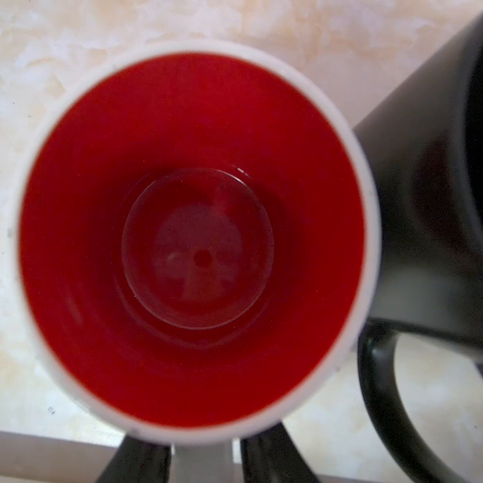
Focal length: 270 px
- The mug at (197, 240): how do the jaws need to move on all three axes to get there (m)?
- Travel 0.001 m to the left, 0.023 m up and 0.054 m forward.
